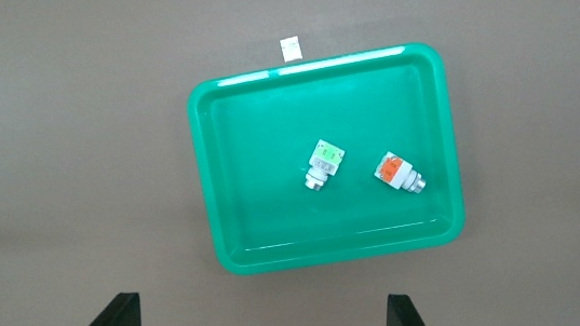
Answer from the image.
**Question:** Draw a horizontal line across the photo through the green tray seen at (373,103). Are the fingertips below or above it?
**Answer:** below

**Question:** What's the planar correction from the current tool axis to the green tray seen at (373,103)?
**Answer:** right by 11.8 centimetres; up by 8.5 centimetres

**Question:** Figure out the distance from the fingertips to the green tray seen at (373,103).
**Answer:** 42.7 centimetres

